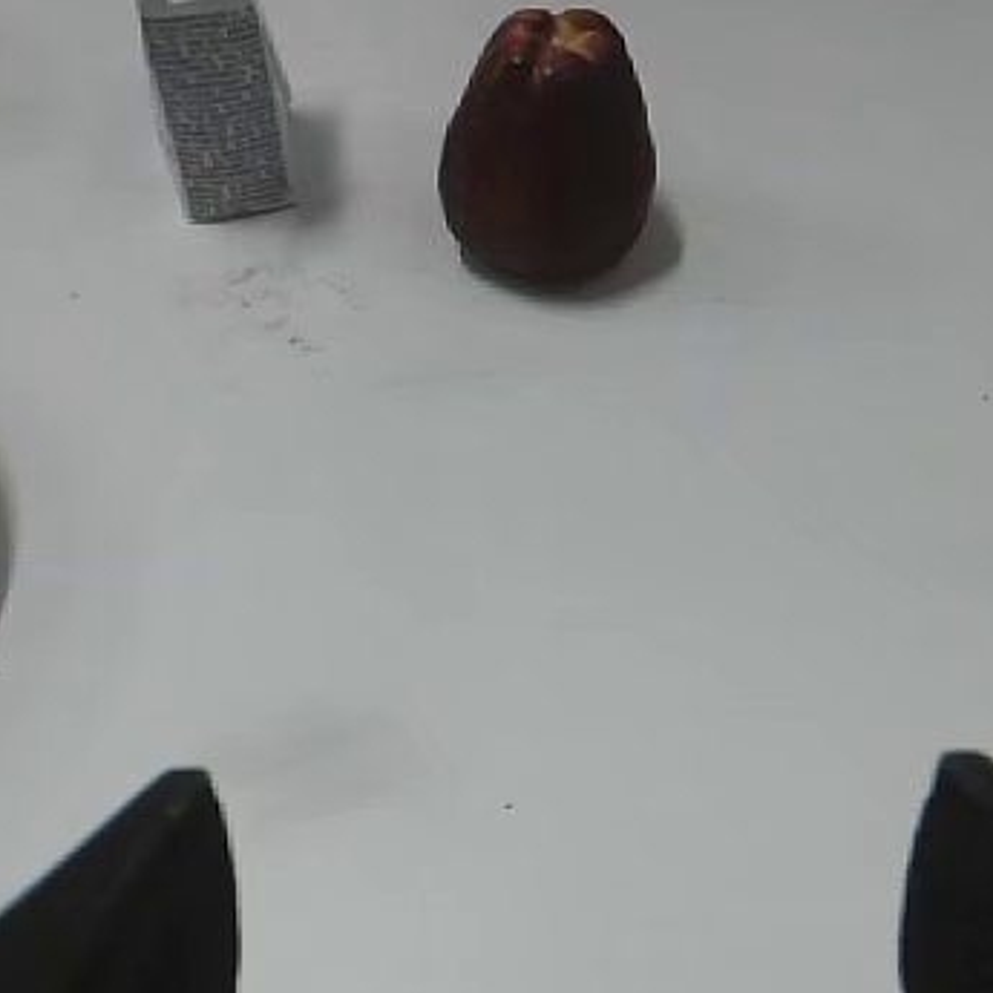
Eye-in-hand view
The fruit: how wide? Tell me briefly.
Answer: 74 millimeters wide.
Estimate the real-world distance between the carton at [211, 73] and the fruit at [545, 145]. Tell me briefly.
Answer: I get 123 millimeters.
